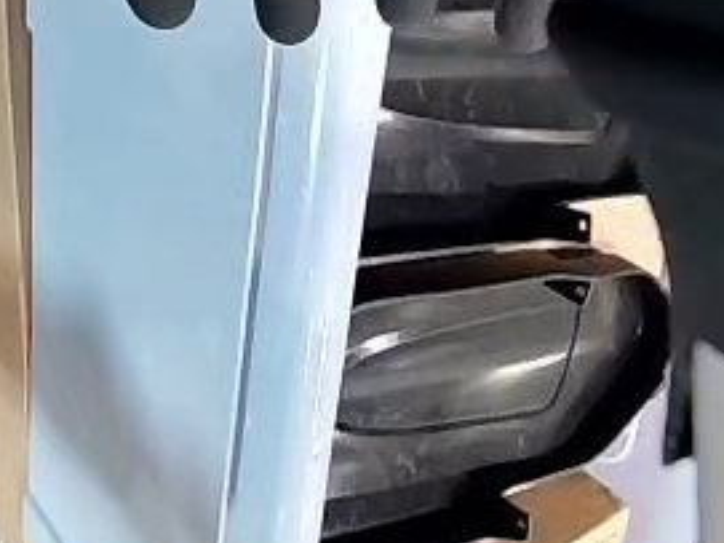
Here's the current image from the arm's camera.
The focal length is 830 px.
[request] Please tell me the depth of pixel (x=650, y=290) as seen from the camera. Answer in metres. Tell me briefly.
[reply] Seen from the camera, pixel (x=650, y=290) lies at a depth of 0.438 m.
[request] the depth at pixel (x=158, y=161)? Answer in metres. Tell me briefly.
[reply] Relative to the camera, pixel (x=158, y=161) sits at a depth of 0.309 m.
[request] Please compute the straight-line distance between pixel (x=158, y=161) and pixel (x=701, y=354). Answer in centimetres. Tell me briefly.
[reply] The distance of pixel (x=158, y=161) from pixel (x=701, y=354) is about 26.2 cm.
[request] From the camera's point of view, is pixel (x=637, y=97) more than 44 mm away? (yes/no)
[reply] Yes.
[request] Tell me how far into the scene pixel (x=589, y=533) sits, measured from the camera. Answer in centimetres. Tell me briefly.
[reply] Seen from the camera, pixel (x=589, y=533) lies at a depth of 49.5 cm.
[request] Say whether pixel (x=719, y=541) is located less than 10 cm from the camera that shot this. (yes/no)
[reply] Yes.
